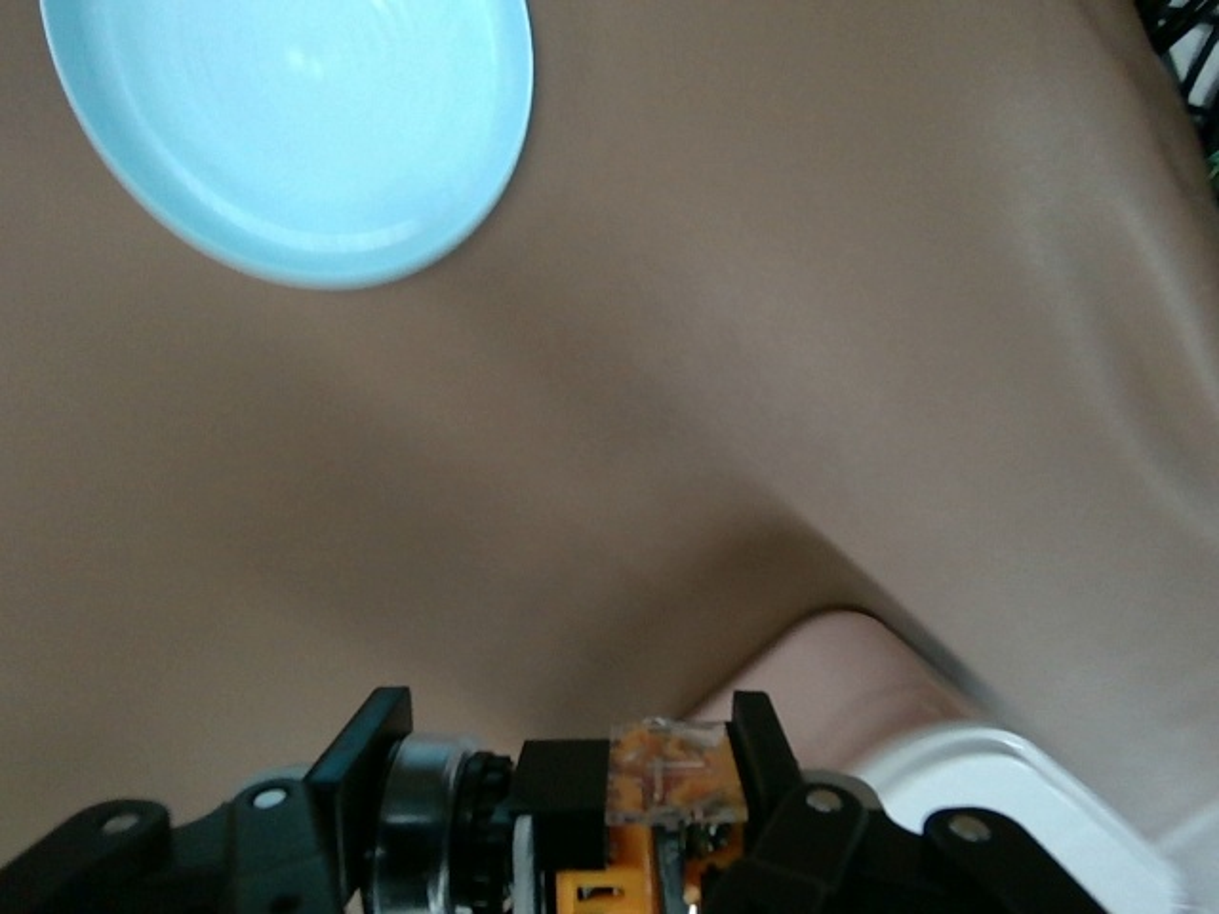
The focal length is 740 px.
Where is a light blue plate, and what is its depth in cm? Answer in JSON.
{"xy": [286, 132], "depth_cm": 32.0}
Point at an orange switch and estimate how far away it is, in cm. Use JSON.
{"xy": [659, 781], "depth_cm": 12.8}
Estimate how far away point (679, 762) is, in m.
0.134
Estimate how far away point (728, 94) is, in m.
0.352
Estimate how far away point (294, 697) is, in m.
0.461
